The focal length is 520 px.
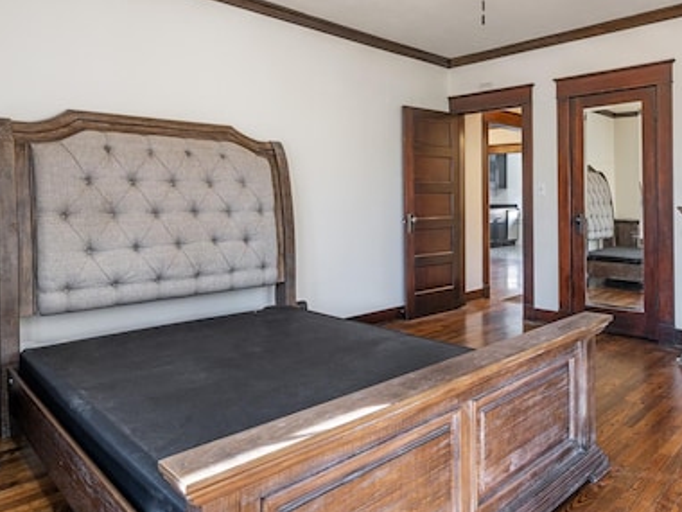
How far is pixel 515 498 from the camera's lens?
1.73 metres

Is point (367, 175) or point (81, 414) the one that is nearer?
point (81, 414)

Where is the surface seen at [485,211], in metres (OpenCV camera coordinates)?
(1.68, -0.52, 5.85)

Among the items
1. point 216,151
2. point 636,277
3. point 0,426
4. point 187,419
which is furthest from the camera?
point 636,277

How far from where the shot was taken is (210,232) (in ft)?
10.7

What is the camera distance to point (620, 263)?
4059 millimetres

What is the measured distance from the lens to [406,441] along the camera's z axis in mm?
1413

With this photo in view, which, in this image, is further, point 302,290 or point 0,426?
point 302,290

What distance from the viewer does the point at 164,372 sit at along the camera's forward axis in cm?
211

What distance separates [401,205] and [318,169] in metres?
1.00

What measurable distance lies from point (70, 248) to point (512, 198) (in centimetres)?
1038

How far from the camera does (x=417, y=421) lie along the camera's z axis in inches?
56.3

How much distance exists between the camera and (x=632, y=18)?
370 centimetres

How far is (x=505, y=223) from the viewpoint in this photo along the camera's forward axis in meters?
11.1

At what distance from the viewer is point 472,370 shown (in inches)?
60.6

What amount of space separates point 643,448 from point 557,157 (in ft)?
9.04

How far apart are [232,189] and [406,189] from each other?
1890mm

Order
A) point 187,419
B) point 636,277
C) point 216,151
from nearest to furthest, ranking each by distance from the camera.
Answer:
1. point 187,419
2. point 216,151
3. point 636,277

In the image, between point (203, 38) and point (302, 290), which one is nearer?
point (203, 38)

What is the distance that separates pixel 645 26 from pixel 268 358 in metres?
3.75

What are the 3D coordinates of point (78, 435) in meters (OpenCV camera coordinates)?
(-0.81, 0.56, 1.86)

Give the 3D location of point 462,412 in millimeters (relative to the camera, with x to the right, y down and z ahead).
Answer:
(364, 455, 1559)

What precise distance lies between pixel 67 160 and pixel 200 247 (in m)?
0.80
